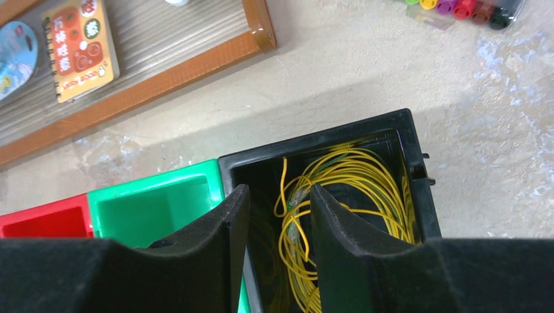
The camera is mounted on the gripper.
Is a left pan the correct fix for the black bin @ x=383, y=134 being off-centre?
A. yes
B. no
B.

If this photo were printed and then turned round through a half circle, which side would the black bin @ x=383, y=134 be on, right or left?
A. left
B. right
A.

